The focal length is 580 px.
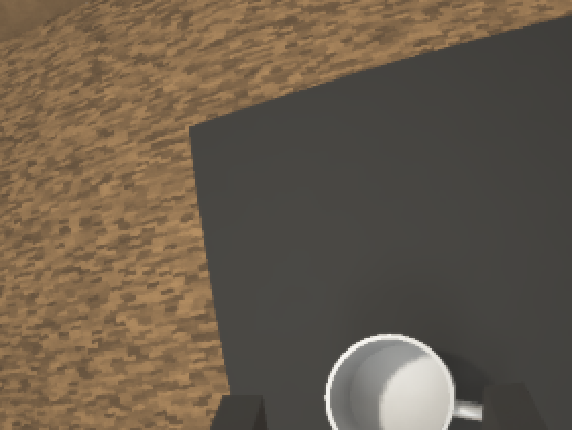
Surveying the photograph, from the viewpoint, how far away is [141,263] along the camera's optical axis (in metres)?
1.551

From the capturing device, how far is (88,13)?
1.921m

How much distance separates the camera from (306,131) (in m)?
0.521

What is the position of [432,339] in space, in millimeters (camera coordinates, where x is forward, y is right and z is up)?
(436, 114, -99)

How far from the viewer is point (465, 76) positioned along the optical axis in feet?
1.606

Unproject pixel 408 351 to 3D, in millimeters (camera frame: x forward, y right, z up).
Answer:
(435, 94, -107)

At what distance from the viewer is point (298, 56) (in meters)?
1.590

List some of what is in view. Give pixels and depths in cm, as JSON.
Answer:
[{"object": "mug", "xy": [393, 398], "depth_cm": 42.8}]

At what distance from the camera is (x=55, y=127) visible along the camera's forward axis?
1801 millimetres

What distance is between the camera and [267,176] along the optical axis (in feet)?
1.705

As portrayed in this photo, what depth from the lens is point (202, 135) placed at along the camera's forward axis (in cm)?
55.4
